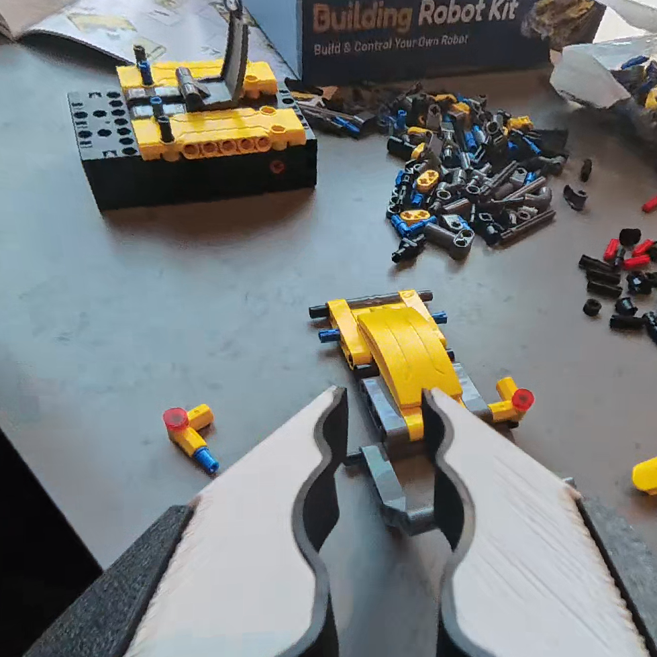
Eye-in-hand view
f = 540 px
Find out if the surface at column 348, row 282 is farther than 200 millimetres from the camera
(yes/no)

yes

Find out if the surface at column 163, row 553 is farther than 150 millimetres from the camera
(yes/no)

no

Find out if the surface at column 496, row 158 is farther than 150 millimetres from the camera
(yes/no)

yes

